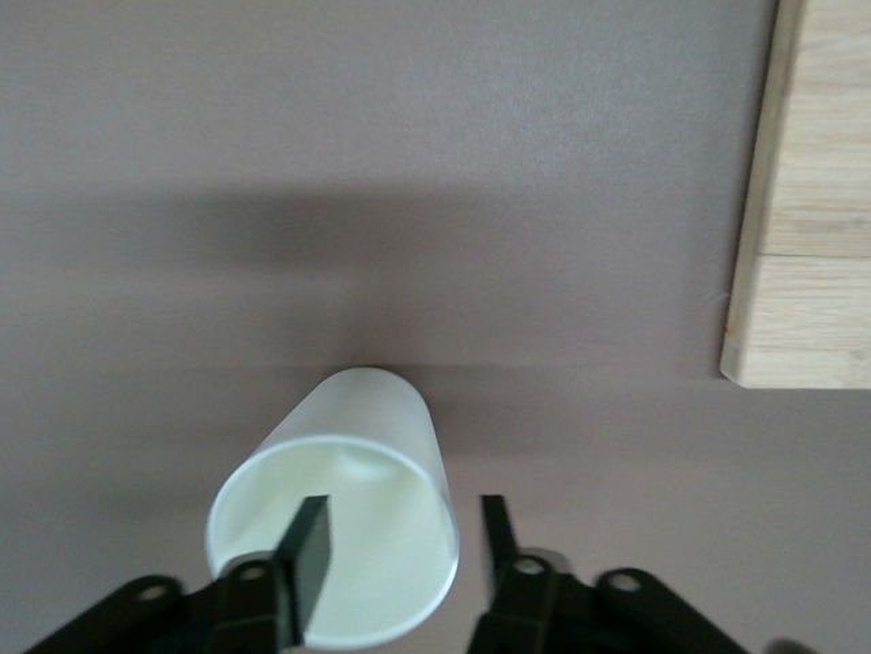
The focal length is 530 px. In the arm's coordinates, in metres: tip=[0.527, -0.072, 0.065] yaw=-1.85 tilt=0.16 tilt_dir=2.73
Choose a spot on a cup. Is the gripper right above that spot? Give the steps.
Cup: at (395, 521)
Where the gripper would land: (415, 420)
Gap right in the image ≈ -0.007 m
Gap up in the image ≈ -0.028 m
Image right, in the arm's axes = (cos(yaw), sin(yaw)) = (cos(-1.85), sin(-1.85)) = (-0.276, -0.961)
Image up, in the arm's axes = (-sin(yaw), cos(yaw)) = (0.961, -0.276)
Move = gap right × image right + gap up × image up = -0.007 × (-0.276, -0.961) + (-0.028) × (0.961, -0.276) = (-0.025, 0.014) m
Target = tip + move = (0.527, -0.072) + (-0.025, 0.014) = (0.502, -0.058) m
Distance to move = √((-0.025)² + 0.014²) = 0.029 m
Lined up (within 0.02 m)? 0.029 ≥ 0.02, so no
